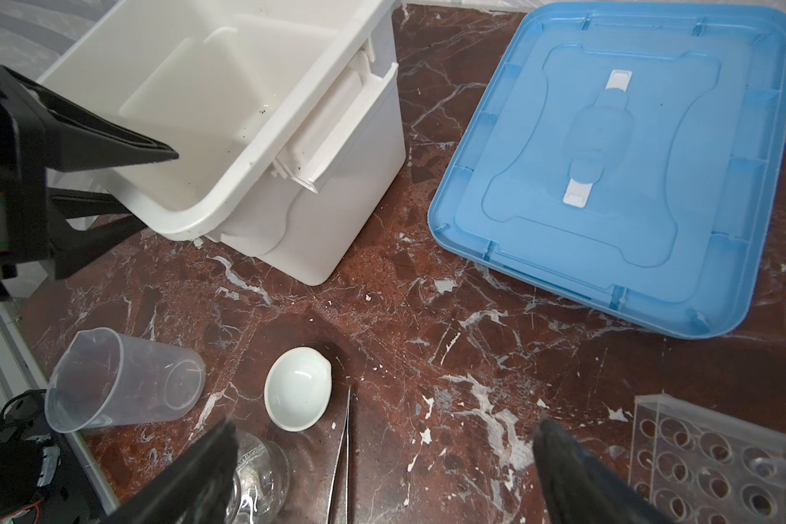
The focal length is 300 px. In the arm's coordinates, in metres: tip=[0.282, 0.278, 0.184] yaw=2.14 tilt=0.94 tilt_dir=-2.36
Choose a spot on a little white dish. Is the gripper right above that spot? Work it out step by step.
Little white dish: at (298, 384)
Going straight down, the gripper lands at: (436, 420)
Error right in the image: about -0.124 m
Error up in the image: about 0.029 m
Image right, in the arm's axes = (cos(yaw), sin(yaw)) = (cos(2.14), sin(2.14)) = (-0.539, 0.842)
Image up, in the arm's axes = (-sin(yaw), cos(yaw)) = (-0.842, -0.539)
Move = error right * image right + error up * image up = -0.124 * (-0.539, 0.842) + 0.029 * (-0.842, -0.539) = (0.042, -0.120) m
Target = tip + move = (0.282, 0.278) + (0.042, -0.120) = (0.324, 0.158) m
Length of the move = sqrt(0.042^2 + (-0.120)^2) = 0.127 m
Lined up (within 0.02 m)? 0.127 >= 0.02, so no
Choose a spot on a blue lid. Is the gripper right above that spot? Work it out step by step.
Blue lid: at (609, 184)
Going straight down, the gripper lands at: (436, 420)
Error right in the image: about 0.177 m
Error up in the image: about 0.185 m
Image right, in the arm's axes = (cos(yaw), sin(yaw)) = (cos(2.14), sin(2.14)) = (-0.539, 0.842)
Image up, in the arm's axes = (-sin(yaw), cos(yaw)) = (-0.842, -0.539)
Move = error right * image right + error up * image up = 0.177 * (-0.539, 0.842) + 0.185 * (-0.842, -0.539) = (-0.251, 0.049) m
Target = tip + move = (0.282, 0.278) + (-0.251, 0.049) = (0.031, 0.327) m
Length of the move = sqrt((-0.251)^2 + 0.049^2) = 0.256 m
Lined up (within 0.02 m)? 0.256 >= 0.02, so no
